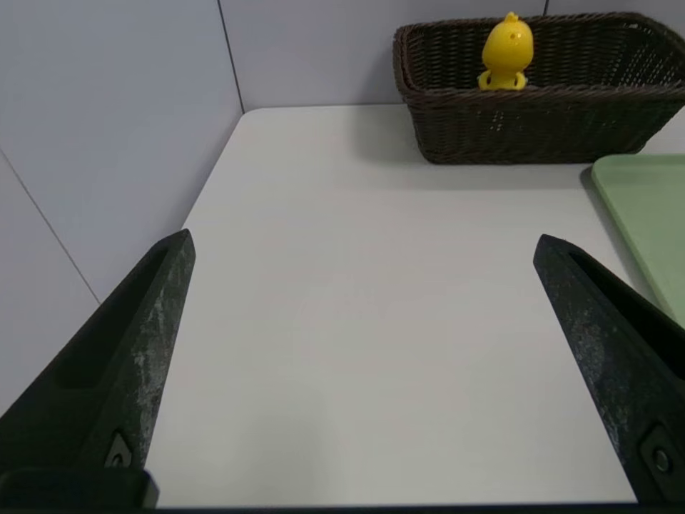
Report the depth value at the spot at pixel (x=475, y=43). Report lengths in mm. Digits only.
571
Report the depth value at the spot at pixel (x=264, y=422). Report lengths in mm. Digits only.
313
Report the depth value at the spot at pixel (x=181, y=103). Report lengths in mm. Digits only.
500
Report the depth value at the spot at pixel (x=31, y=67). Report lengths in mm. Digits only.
293
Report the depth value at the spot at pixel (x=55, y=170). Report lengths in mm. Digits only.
316
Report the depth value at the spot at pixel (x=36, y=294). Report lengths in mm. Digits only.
304
